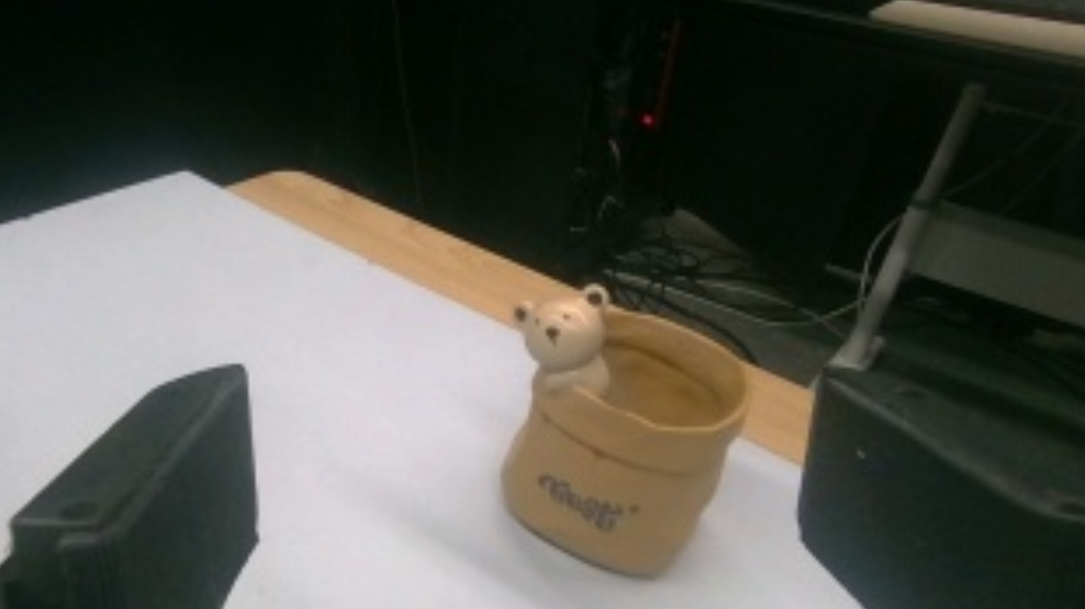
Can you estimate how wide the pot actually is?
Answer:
To grasp the pot, the gripper must open about 7.4 centimetres.
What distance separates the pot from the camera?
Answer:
Along the camera's viewing axis, the pot is 26.0 centimetres out.
